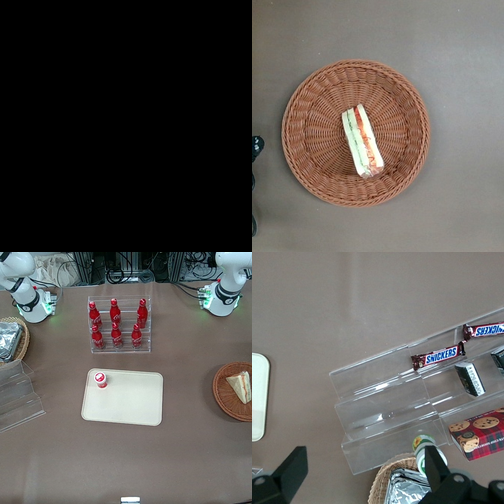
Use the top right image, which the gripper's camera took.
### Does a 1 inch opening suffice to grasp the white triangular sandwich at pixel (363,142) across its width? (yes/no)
no

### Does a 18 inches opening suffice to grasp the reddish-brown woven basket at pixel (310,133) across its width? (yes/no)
yes

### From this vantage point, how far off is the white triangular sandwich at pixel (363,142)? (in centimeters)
approx. 54.2 centimeters

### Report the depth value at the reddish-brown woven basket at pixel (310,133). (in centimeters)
approx. 61.8 centimeters

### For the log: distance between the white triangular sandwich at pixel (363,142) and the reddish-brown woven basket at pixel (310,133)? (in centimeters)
approx. 13.6 centimeters

